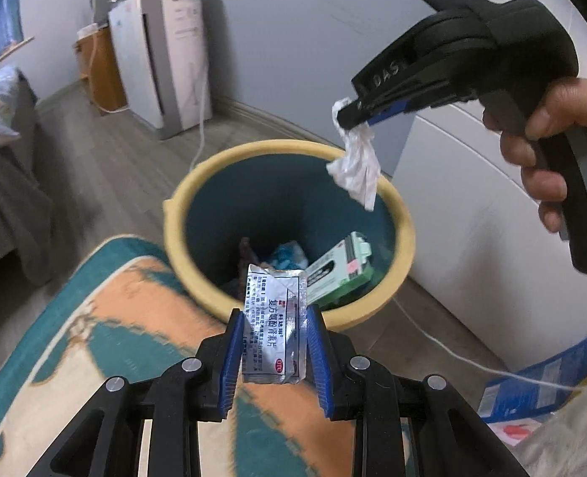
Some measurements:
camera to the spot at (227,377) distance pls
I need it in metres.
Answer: Looks like 0.072 metres.
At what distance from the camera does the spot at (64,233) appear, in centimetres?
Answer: Roughly 52.8 centimetres from the viewpoint.
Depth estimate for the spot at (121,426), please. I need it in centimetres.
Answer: Approximately 4.3 centimetres.
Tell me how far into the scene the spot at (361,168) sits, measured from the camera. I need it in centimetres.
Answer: 20.1 centimetres from the camera.
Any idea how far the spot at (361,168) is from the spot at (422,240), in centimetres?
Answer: Best guess: 31.4 centimetres.
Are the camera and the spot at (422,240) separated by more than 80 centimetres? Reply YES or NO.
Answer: NO
